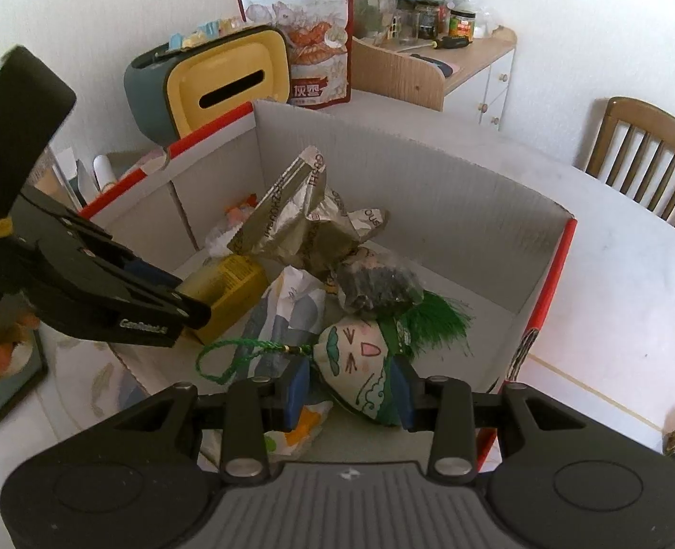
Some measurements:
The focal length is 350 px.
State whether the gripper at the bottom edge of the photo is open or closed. Open
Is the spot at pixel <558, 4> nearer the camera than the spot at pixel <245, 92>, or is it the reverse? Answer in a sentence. Of the spot at pixel <558, 4> and the spot at pixel <245, 92>, the lower depth value goes to the spot at pixel <245, 92>.
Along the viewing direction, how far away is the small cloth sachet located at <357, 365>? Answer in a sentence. The distance between the lens and the small cloth sachet located at <357, 365> is 19.5 cm.
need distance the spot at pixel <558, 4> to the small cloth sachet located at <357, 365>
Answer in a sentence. Between the spot at pixel <558, 4> and the small cloth sachet located at <357, 365>, the distance is 105.5 cm.
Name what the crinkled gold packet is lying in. A red-edged cardboard box
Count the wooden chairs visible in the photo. There is one wooden chair visible.
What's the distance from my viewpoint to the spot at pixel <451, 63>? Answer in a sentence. In this image, the depth of the spot at pixel <451, 63> is roughly 56.4 cm.
